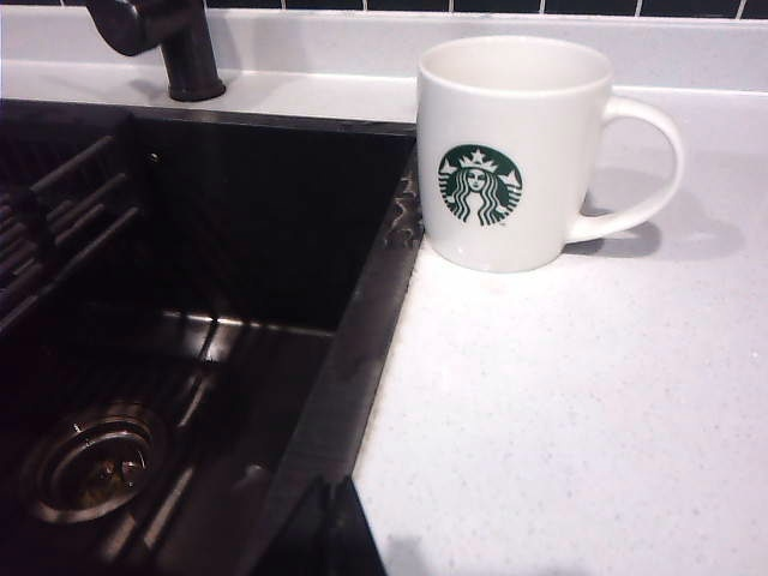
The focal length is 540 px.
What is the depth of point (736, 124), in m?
0.413
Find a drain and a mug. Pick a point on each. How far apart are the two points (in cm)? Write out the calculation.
Drain: at (90, 461), depth ≈ 45.1 cm
Mug: at (510, 157), depth ≈ 23.0 cm
Difference across the image ≈ 35.7 cm
Depth difference = 45.1 − 23.0 = 22.1 cm
Distance = √(difference across the image² + depth difference²) = √(35.7² + 22.1²) = 42.0 cm
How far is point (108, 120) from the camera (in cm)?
42.3
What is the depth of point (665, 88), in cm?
46.9
